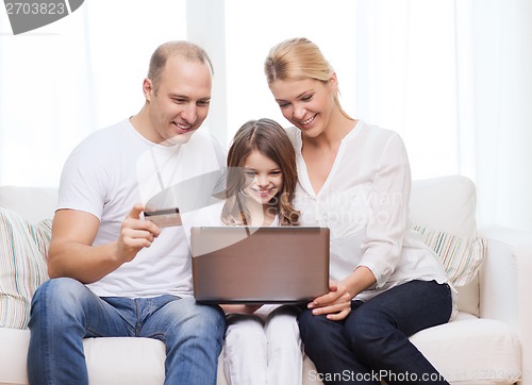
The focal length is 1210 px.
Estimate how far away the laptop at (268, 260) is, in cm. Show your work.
Edges: (192, 265), (329, 265)
True size: about 29.4 cm
Size in pixels = 329 - 192 = 137 px
Distance = focal length * true size / size in pixels = 1210 * 29.4 / 137 = 259.7 cm
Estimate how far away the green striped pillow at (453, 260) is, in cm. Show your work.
Edges: (418, 225), (459, 287)
True size: about 18.0 cm
Size in pixels = sqrt((459 - 418)^2 + (287 - 225)^2) = 74 px
Distance = focal length * true size / size in pixels = 1210 * 18.0 / 74 = 294.3 cm
